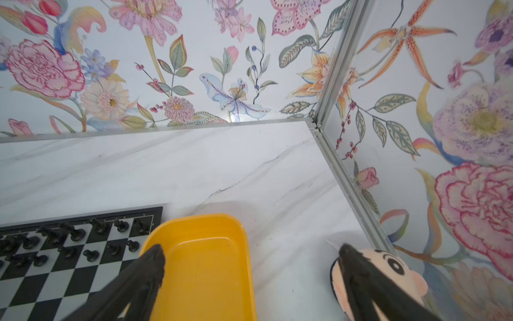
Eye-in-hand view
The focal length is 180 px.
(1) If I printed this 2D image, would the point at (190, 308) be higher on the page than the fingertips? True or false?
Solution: False.
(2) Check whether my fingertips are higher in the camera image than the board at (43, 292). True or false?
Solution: True.
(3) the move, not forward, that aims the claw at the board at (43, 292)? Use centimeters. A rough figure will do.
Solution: 31 to the left, 21 down
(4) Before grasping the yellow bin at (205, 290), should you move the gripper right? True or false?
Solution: False.
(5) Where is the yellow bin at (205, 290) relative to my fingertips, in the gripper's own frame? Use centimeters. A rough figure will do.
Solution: 7 to the left, 23 down, 10 forward
